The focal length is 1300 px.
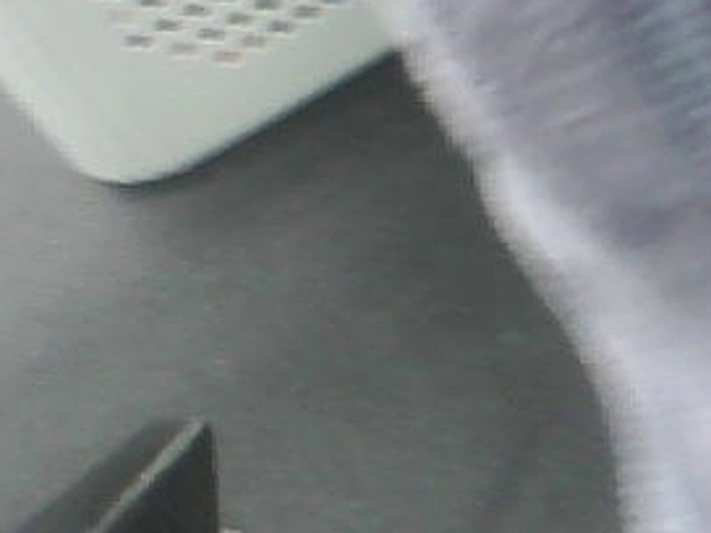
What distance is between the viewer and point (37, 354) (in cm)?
43.8

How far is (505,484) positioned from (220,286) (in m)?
0.135

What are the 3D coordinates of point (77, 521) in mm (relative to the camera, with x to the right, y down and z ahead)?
(-19, 18, 99)

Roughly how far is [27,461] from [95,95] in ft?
0.390

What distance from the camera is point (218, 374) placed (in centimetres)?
39.3

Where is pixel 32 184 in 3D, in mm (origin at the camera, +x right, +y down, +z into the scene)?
(-118, -31, 508)

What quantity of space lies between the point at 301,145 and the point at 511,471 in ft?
0.547

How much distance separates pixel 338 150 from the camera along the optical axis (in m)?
0.438

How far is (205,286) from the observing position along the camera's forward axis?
0.423 m

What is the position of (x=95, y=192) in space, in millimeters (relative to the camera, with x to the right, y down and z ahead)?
(-92, -27, 487)

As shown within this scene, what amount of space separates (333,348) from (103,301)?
0.325ft

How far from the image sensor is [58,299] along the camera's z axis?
452mm

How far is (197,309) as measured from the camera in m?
0.417

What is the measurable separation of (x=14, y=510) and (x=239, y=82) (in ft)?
0.499

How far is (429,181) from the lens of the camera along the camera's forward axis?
16.00 inches

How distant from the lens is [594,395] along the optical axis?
32.3 centimetres

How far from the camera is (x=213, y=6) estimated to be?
42.7 centimetres
